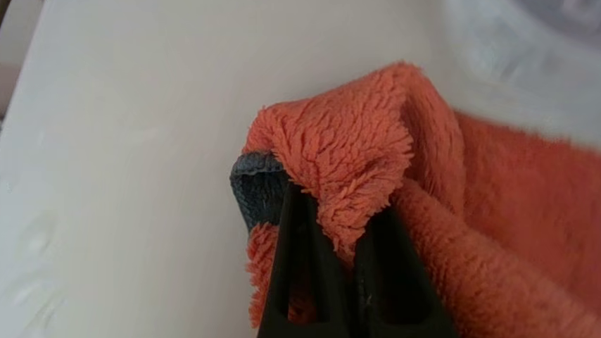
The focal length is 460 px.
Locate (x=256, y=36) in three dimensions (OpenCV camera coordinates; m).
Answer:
(-0.015, -0.043, 0.154)

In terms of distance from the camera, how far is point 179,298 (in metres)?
0.13

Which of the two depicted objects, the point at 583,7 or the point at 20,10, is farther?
the point at 20,10

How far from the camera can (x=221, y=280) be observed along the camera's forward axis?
131 millimetres

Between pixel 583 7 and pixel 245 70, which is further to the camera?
pixel 245 70

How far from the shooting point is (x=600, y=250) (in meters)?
0.12

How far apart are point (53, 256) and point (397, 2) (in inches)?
5.30

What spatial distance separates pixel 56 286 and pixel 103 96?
2.44 inches

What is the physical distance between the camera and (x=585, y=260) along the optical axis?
12.3 cm

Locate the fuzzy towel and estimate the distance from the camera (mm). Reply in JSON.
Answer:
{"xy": [547, 249], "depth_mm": 124}

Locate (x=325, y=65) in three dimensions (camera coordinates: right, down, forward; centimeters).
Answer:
(0.8, -3.3, 15.0)

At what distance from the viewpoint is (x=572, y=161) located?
0.13 metres

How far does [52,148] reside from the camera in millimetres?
145

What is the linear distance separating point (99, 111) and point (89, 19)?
1.37 inches

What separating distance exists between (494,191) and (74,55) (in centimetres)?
14.0

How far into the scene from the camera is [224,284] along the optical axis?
0.13m

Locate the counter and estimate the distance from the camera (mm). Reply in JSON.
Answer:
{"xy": [138, 178], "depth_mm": 141}

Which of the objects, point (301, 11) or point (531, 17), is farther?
point (301, 11)

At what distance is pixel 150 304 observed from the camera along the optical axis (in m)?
0.13
